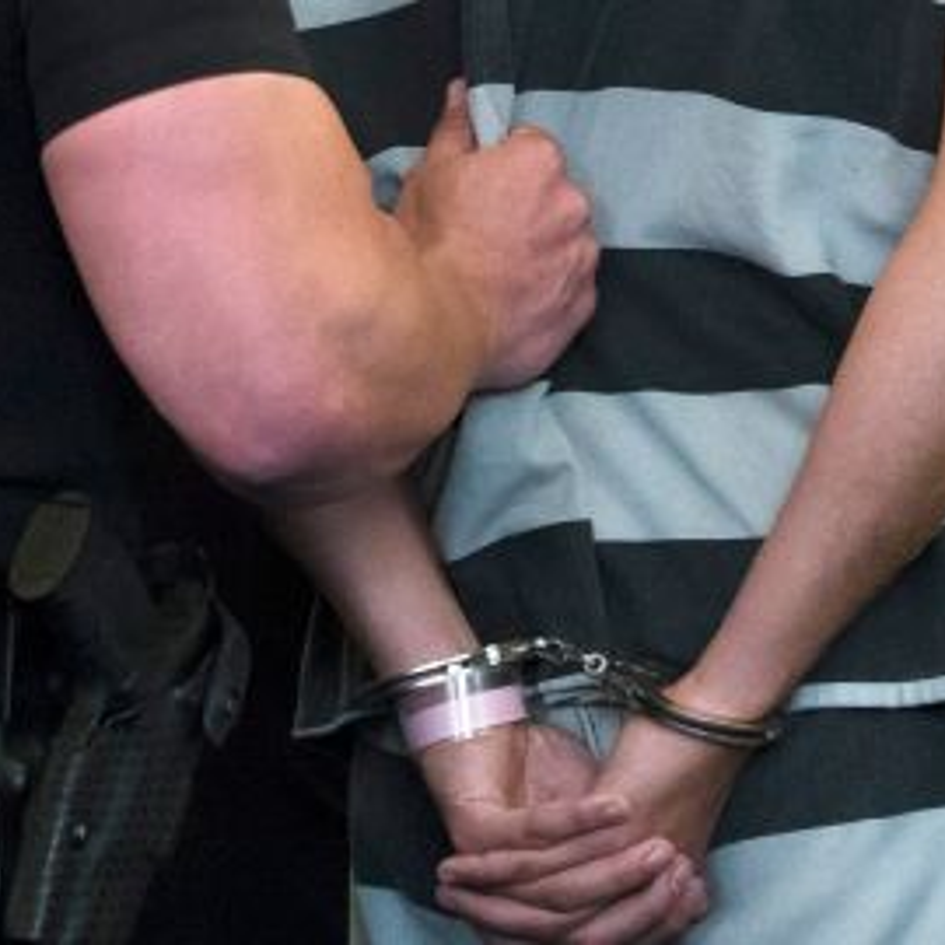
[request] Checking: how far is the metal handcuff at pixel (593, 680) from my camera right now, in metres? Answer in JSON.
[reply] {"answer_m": 1.70}
